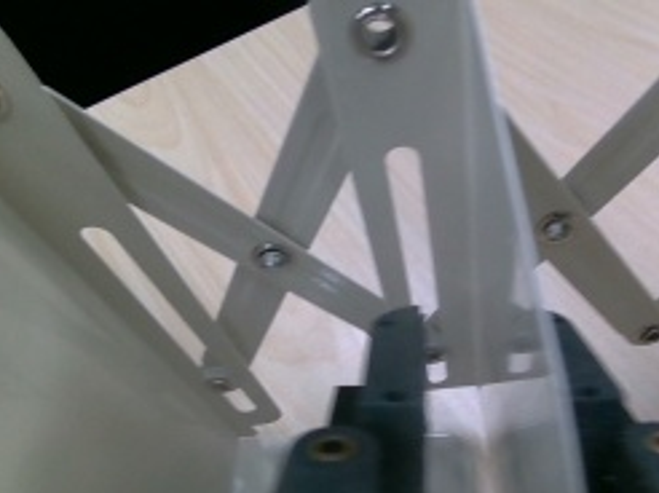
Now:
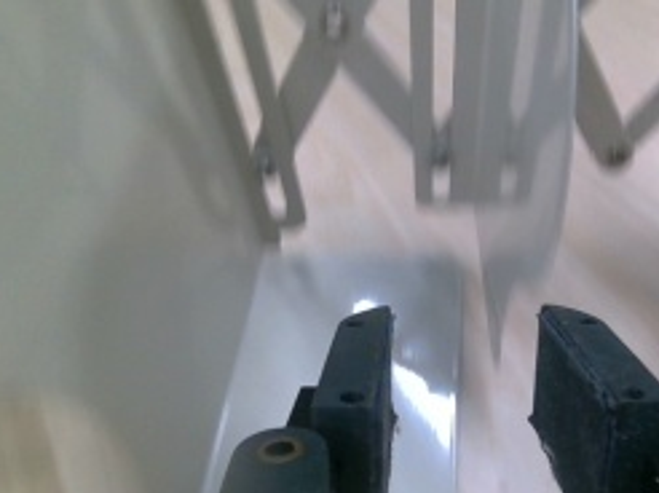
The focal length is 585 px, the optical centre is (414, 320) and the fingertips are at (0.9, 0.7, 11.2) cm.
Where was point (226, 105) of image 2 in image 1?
[154, 337]
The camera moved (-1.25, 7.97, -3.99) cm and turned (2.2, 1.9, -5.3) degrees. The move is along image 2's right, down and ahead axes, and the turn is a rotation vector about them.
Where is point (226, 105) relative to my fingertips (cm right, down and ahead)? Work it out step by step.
In image 1: (154, 337)
Lens distortion: small
Corrected for the turn = (154, 337) rotated by (-2.2, -1.9, 5.3) degrees = (129, 335)
Parallax in y = 335 - 105 = 230 px
Pixels from centre = 335 - 320 = 15 px
Depth = (focal length × move down - pixels from centre × move ahead) / parallax = (585 × 7.97 - 15 × (-3.99)) / 230 = (4662.45 - (-59.85)) / 230 = 4722.3 / 230 = 20.5 cm
Right of the camera = (x - centre x) × depth / focal length = (226 - 414) × 20.5 / 585 = -6.6 cm
Down from the camera = (y - centre y) × depth / focal length = (105 - 320) × 20.5 / 585 = -7.5 cm
From the fingertips = (right, down, depth) - fingertips = (-6.6, -7.5, 20.5) - (0.9, 0.7, 11.2) = (-7.5, -8.2, 9.3) cm
Between the fingers? no
